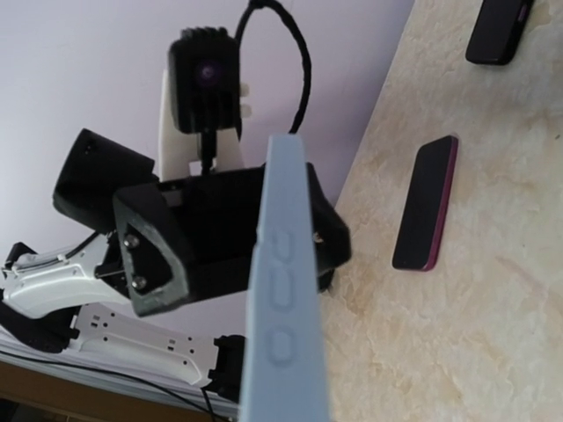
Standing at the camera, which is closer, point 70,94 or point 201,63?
point 201,63

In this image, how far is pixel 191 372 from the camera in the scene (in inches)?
23.05

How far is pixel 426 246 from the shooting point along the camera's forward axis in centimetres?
43.5

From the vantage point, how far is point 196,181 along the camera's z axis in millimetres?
233

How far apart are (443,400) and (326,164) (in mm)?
493

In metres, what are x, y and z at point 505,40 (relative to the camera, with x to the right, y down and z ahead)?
(0.217, -0.162, 0.384)

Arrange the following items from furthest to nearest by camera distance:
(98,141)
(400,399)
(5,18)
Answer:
(5,18) → (400,399) → (98,141)

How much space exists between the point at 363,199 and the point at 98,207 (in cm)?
43.1

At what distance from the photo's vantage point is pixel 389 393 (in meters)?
0.434

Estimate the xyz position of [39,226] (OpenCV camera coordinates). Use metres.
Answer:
(-0.432, 0.028, 0.757)

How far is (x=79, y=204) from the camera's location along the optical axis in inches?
11.48

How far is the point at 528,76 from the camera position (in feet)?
1.177

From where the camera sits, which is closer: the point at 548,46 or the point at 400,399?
the point at 548,46

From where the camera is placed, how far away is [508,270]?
327 millimetres

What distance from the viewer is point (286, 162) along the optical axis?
0.129 m

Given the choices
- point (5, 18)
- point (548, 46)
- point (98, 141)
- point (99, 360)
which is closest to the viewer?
point (98, 141)

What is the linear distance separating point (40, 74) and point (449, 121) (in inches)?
24.58

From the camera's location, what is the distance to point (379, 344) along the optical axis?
48.4 cm

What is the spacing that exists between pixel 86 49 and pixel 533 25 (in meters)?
0.626

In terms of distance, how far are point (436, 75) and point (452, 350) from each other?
1.108 ft

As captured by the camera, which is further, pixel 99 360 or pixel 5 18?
pixel 99 360

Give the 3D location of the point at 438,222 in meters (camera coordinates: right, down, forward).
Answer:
(0.160, 0.012, 0.431)

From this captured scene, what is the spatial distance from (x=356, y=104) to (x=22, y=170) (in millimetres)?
592
